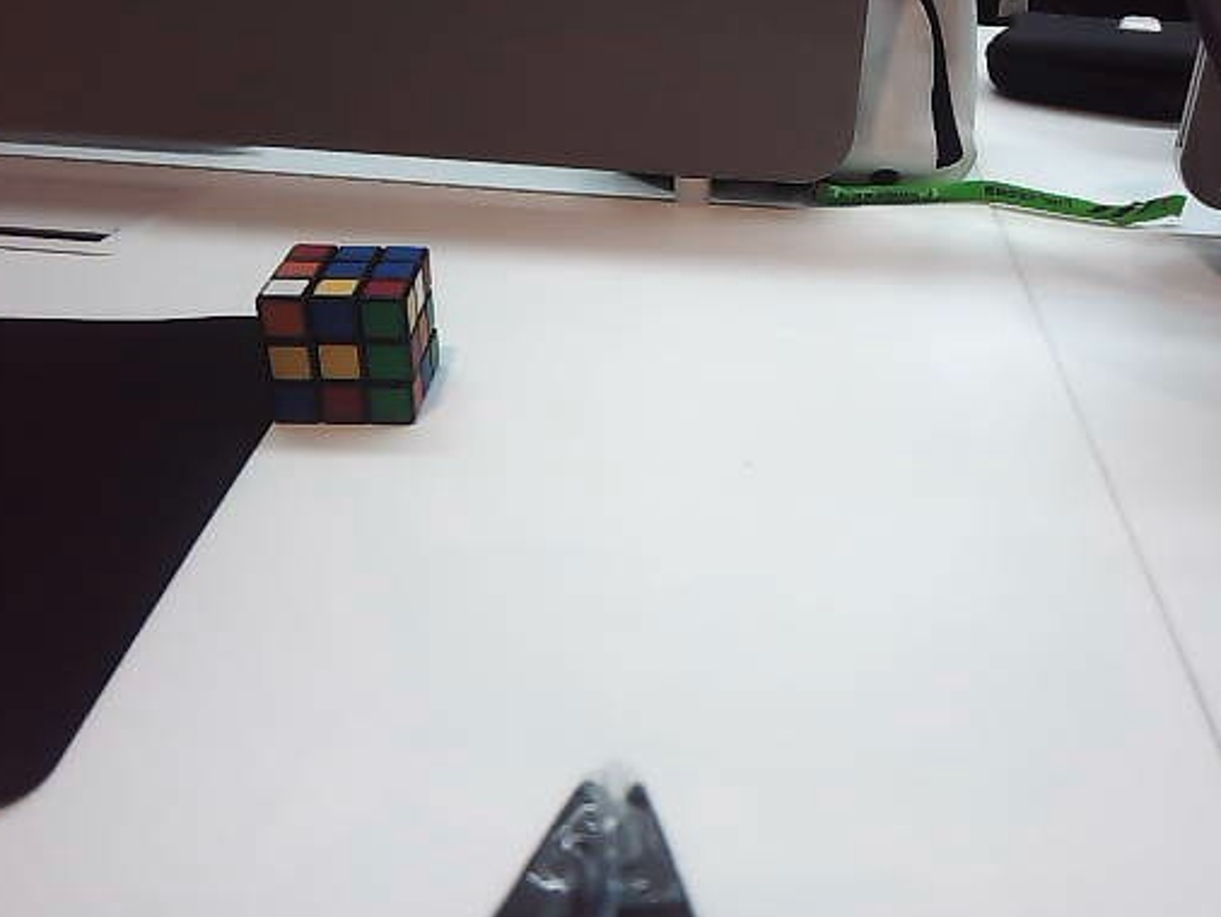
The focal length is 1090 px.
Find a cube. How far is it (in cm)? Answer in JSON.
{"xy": [348, 314], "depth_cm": 43.2}
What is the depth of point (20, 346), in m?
0.498
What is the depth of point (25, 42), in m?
0.711
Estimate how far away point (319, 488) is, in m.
0.413
